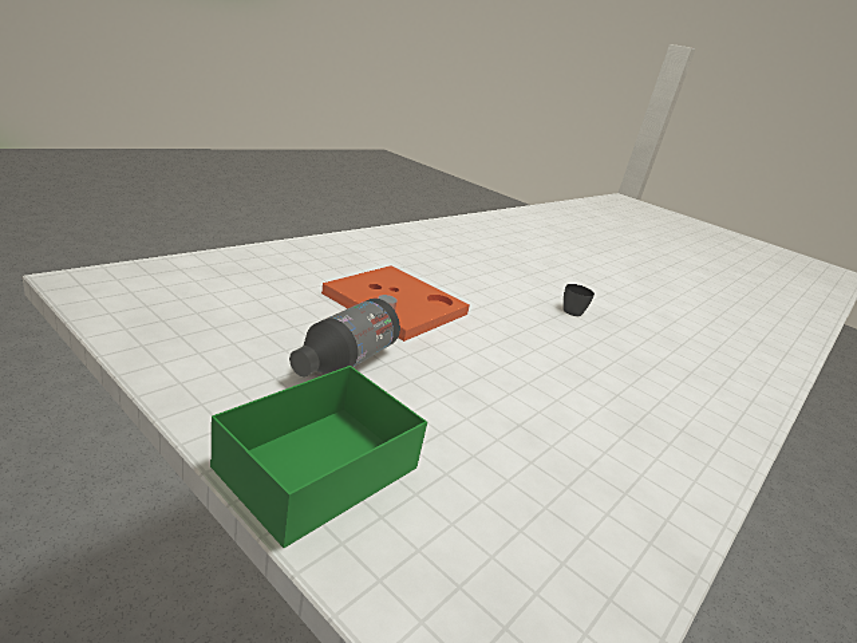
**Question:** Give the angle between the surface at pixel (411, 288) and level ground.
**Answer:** 0 degrees

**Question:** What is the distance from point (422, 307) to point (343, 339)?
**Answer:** 8.5 in

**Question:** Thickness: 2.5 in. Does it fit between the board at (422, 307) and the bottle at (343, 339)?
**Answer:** nope

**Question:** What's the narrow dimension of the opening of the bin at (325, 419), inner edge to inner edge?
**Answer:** 4.1 in

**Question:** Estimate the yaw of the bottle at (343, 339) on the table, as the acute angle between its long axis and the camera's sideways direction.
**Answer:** 59 degrees

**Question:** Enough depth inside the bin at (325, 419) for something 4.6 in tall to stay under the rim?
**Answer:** nope

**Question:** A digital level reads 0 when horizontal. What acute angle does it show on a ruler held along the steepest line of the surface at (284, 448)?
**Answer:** 0 degrees

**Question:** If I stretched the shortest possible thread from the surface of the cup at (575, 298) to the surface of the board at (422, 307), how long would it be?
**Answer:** 7.1 in

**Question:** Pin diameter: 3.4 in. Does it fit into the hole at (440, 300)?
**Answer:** nope

